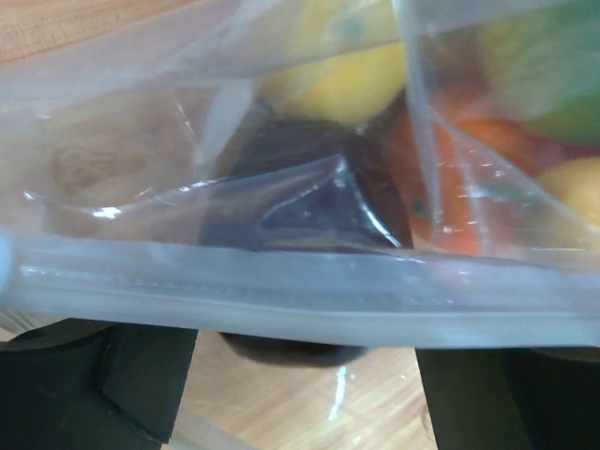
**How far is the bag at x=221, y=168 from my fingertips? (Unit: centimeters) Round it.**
6 cm

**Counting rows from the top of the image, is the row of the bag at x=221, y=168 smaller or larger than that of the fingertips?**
smaller

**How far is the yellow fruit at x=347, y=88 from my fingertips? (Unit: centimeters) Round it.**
9 cm

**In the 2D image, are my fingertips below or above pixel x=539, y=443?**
above

